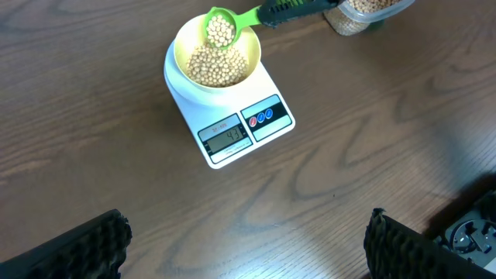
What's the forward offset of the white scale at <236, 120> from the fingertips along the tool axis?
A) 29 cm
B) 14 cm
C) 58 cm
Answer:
A)
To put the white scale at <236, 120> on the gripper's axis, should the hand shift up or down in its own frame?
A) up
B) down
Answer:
B)
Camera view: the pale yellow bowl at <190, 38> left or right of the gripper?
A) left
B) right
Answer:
A)
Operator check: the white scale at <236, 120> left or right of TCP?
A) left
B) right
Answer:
A)
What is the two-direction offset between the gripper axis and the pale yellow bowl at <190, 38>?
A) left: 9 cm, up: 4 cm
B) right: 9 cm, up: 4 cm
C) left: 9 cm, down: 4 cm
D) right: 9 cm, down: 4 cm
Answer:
A)
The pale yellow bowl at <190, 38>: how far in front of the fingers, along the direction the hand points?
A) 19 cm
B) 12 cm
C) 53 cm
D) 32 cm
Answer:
D)
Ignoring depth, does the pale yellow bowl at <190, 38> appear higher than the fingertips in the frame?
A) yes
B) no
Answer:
A)
